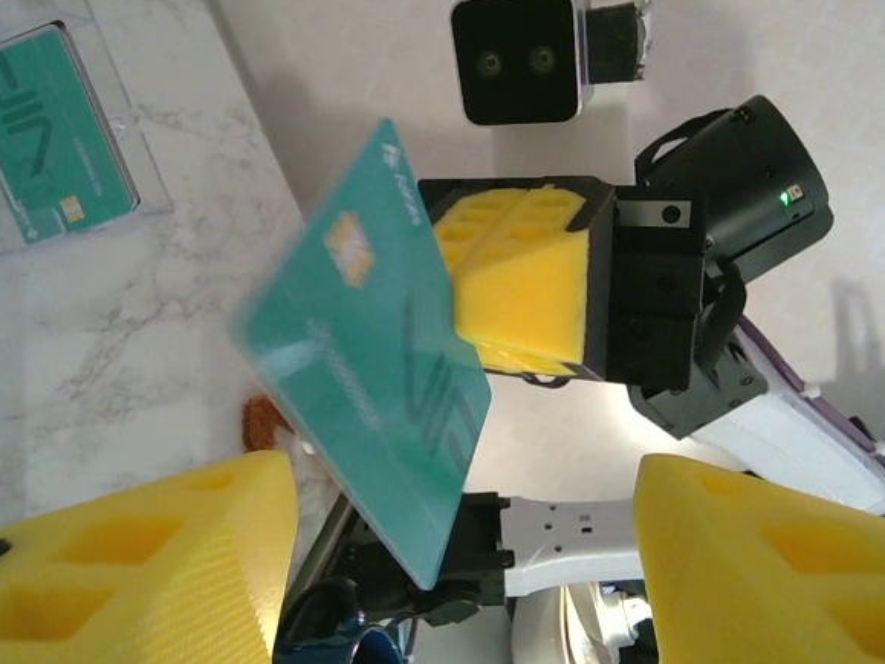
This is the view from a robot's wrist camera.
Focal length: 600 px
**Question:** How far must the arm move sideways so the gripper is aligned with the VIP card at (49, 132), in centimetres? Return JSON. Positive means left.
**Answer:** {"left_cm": 19.0}

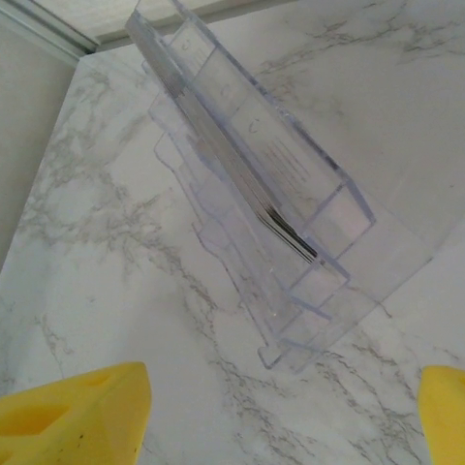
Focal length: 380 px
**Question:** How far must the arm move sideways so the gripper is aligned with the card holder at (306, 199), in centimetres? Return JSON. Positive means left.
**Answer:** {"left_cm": -1.3}

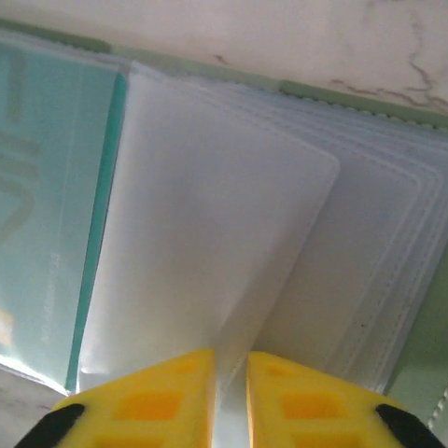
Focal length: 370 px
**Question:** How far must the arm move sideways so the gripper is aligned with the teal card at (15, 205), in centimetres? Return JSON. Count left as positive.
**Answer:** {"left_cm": 5.9}

